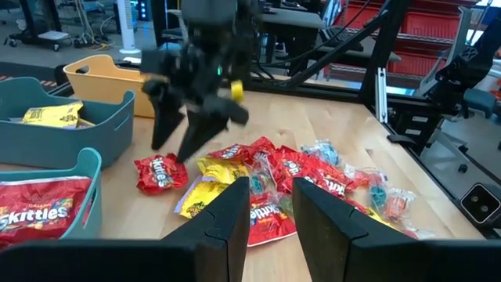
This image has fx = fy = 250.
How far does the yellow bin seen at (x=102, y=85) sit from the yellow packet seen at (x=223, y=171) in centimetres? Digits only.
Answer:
28.9
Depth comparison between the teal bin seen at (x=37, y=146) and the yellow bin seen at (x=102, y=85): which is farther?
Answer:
yellow bin
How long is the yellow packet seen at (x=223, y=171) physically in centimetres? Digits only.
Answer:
7.4
